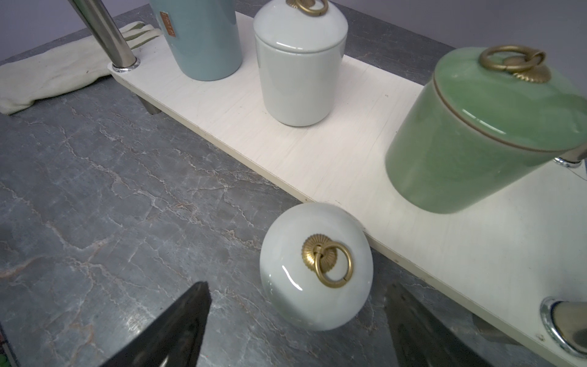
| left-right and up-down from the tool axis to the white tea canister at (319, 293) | 1.3 cm to the right / 2.1 cm down. |
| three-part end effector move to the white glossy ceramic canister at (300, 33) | 0.2 cm to the right / 10.9 cm up / 11.1 cm forward. |
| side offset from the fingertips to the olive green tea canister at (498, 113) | 10.1 cm to the right. |
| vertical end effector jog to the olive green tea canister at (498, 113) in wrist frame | 6.9 cm up. |
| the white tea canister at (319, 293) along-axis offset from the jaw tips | 1.6 cm. |
